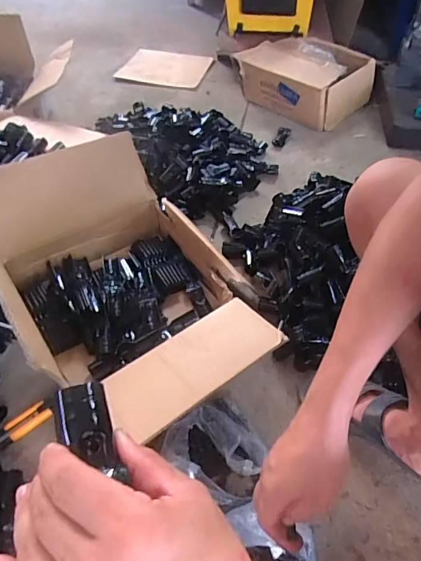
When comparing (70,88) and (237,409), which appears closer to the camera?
(237,409)

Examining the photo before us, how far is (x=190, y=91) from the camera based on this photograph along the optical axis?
1.55m

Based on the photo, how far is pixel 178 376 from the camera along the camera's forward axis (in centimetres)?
64.5

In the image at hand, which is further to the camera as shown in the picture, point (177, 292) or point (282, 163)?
point (282, 163)

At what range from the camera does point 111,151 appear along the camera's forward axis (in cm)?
85.9

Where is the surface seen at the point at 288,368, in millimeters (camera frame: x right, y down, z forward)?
(155, 170, 801)

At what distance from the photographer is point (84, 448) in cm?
26.7

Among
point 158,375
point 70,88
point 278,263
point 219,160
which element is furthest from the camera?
point 70,88

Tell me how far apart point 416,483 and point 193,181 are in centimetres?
80.6

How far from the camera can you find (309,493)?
0.37 meters

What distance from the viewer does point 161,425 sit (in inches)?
23.18

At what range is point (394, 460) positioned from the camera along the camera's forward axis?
0.66 meters

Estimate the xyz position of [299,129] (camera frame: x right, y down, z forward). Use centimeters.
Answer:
(28.1, -45.5, 128.4)

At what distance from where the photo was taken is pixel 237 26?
164.2 cm

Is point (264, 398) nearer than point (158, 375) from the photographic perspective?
No

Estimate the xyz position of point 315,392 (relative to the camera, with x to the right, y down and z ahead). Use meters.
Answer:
(0.100, 0.105, 0.384)

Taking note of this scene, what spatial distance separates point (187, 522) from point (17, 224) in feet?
2.25

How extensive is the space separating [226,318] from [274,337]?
91 millimetres

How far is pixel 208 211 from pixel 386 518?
75.9cm

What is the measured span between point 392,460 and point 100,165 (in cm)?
73.7

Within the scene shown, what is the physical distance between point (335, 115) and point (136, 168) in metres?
0.74

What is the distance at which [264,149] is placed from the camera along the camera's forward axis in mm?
1237

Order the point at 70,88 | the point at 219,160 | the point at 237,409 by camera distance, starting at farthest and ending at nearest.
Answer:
the point at 70,88 → the point at 219,160 → the point at 237,409
